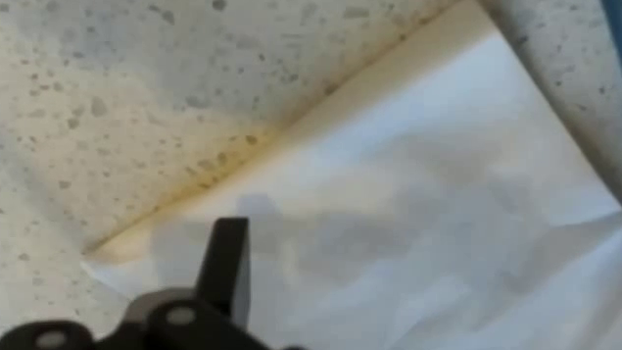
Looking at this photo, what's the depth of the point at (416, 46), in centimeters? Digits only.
16.5
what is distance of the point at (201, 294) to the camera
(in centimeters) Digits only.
12.5
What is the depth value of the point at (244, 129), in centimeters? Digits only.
17.8
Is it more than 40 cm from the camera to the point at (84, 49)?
nope
